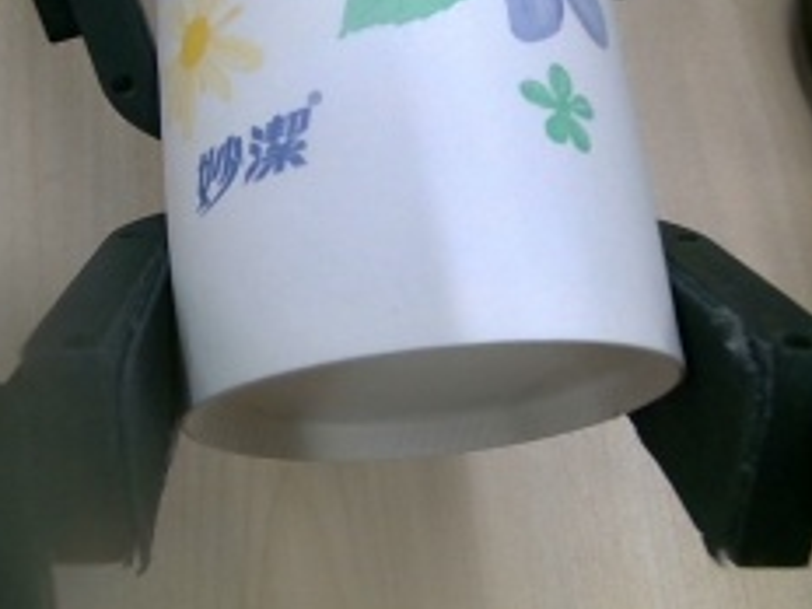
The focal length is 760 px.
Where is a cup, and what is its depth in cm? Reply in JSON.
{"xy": [414, 131], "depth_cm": 6.1}
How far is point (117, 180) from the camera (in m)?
0.179
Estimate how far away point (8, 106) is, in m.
0.186
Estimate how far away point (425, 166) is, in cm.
6.0
